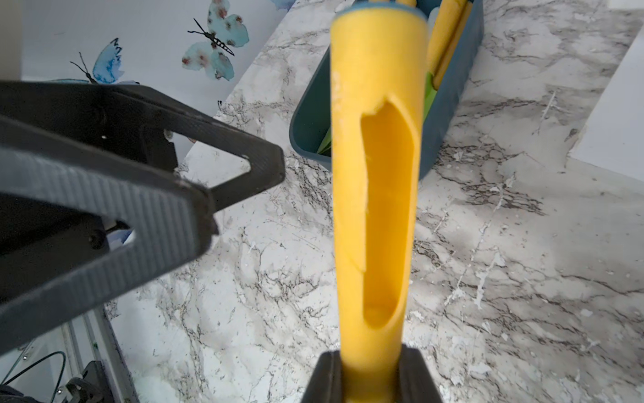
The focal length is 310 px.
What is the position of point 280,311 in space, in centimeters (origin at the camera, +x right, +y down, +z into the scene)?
(-4.0, 10.8, 33.5)

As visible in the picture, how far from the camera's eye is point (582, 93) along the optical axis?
0.245 meters

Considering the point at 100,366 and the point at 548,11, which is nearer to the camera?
the point at 548,11

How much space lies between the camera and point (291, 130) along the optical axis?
337 millimetres

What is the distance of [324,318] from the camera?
11.89 inches

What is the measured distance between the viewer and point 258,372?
0.321 meters

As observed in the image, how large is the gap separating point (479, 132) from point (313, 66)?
293mm

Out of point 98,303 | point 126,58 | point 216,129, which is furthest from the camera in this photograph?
point 126,58

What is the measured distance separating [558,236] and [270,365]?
0.281 metres

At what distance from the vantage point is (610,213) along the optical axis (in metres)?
0.202

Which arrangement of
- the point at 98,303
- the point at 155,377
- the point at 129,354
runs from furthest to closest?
1. the point at 129,354
2. the point at 155,377
3. the point at 98,303

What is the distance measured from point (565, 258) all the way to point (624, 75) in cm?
14.8

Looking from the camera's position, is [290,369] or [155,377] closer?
[290,369]

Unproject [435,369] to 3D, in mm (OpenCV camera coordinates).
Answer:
(89, 121, 231)

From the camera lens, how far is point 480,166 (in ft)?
0.892

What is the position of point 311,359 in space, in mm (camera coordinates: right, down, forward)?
(-7, 136, 293)

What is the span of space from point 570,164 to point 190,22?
2.066 feet

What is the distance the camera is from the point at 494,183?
0.259 meters

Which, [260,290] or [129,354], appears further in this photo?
[129,354]

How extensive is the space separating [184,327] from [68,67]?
1.343 feet

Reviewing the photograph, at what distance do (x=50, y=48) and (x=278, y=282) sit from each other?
0.470 meters

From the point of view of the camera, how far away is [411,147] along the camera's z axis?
62 mm

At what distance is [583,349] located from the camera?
184 mm
